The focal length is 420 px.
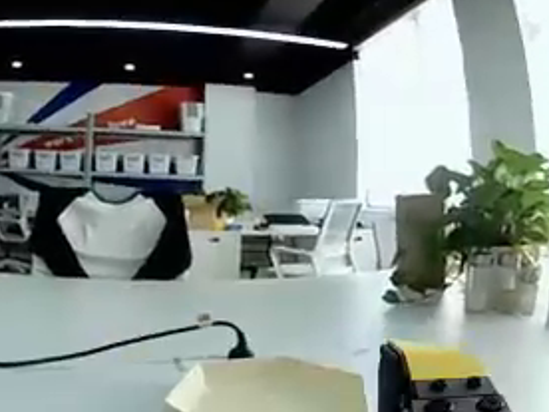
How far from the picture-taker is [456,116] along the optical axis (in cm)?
302.4

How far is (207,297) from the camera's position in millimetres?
943

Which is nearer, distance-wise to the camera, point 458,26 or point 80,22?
point 458,26

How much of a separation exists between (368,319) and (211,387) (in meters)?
0.430

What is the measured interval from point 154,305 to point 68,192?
52.7 centimetres

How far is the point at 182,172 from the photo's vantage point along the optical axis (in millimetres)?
4962

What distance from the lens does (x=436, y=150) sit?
3.265 m

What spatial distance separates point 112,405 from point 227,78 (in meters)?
5.375

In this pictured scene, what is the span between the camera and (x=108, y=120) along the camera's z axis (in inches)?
189.15

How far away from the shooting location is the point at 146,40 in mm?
4333

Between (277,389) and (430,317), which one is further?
(430,317)

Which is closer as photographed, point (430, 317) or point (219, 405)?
point (219, 405)

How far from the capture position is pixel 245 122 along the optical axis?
530.5 cm

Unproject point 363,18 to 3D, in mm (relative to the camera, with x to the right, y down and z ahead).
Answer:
(991, -1823, 3894)

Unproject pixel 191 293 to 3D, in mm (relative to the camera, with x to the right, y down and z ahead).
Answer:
(-191, 211, 977)

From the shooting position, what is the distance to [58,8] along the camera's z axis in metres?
3.370

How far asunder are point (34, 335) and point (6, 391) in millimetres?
203

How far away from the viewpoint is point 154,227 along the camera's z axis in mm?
1202

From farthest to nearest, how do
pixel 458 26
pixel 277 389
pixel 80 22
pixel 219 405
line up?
pixel 80 22, pixel 458 26, pixel 277 389, pixel 219 405

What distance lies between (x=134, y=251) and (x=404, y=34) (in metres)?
3.358

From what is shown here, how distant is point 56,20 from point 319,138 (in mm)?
3329

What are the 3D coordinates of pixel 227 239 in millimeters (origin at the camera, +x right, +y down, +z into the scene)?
(-325, 237, 2931)

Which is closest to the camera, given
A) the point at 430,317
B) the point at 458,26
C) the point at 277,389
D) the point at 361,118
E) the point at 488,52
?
the point at 277,389
